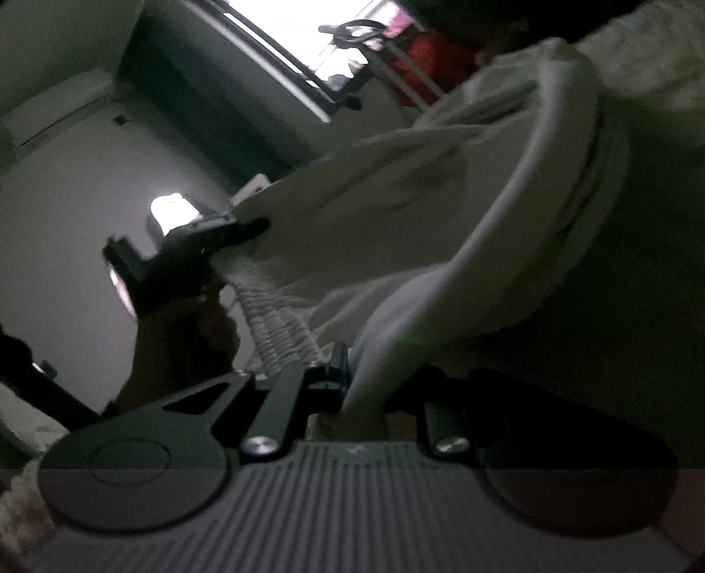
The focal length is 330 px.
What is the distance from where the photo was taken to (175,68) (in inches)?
62.50

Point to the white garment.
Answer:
(396, 212)

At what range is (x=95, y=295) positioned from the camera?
1.192 metres

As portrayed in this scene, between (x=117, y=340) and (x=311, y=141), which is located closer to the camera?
(x=117, y=340)

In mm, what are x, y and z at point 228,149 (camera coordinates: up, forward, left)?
(844, 1919, 860)

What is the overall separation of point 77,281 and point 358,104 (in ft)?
5.559

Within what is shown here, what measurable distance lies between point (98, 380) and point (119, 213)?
2.963 feet

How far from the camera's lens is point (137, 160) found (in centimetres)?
161.0

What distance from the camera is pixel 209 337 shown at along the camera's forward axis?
0.268 m

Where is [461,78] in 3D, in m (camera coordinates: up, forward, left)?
(0.771, 1.054, -0.400)

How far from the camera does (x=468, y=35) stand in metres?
1.041

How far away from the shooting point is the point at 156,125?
5.834 ft

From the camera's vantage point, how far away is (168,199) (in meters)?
1.677

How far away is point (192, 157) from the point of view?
1936 mm

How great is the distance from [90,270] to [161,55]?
1514 mm

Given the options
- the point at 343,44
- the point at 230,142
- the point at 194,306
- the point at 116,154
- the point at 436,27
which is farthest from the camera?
the point at 230,142

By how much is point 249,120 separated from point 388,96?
2.913 feet

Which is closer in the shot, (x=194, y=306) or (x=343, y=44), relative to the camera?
(x=194, y=306)
